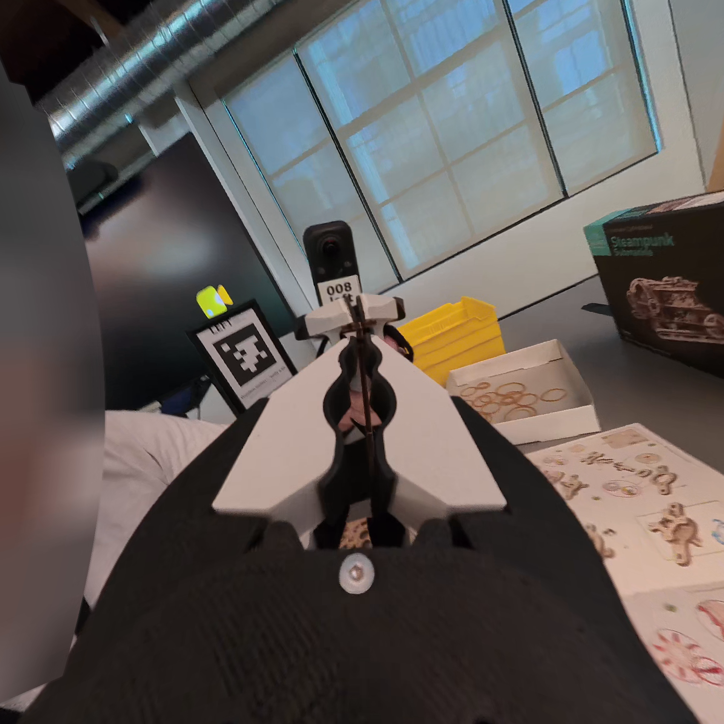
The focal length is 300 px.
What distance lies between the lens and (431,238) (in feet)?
9.226

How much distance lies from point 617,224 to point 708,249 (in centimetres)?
10.1

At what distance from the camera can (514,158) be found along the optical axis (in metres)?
2.575

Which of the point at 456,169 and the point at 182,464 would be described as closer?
the point at 182,464

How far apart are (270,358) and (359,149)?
97.96 inches

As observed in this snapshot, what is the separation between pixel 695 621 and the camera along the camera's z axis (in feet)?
0.546

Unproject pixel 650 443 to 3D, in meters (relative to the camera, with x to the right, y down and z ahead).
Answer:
(0.253, 0.072, 0.266)

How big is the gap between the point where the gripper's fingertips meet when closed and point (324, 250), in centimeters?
15.7

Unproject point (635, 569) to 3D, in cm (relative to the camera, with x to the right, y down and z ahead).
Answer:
(17.5, 13.3, 19.4)

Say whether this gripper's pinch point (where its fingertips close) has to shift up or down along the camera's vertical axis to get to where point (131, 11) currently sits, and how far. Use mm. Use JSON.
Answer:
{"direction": "up", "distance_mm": 2483}

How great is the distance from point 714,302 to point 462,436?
13.52 inches

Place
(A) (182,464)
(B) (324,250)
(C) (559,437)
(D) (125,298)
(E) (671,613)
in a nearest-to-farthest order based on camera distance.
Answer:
(E) (671,613) < (B) (324,250) < (C) (559,437) < (A) (182,464) < (D) (125,298)

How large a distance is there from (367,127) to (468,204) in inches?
42.89

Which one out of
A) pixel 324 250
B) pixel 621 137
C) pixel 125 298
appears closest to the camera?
pixel 324 250

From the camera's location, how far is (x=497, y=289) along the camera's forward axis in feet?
9.222

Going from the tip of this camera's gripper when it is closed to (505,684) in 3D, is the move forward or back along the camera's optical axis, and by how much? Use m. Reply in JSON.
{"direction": "back", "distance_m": 0.114}

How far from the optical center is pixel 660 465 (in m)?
0.240

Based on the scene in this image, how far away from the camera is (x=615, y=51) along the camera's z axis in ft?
7.604

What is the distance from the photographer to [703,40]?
207.9cm

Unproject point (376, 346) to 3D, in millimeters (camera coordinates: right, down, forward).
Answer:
(6, -6, 122)

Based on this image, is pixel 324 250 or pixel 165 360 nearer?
pixel 324 250

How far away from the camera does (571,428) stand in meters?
0.320

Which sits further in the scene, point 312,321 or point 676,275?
point 676,275

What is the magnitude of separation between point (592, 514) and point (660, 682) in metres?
0.238

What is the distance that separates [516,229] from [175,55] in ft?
9.027

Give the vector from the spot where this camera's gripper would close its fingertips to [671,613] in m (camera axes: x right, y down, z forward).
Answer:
(0.179, 0.157, 0.021)

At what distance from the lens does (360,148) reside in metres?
2.648
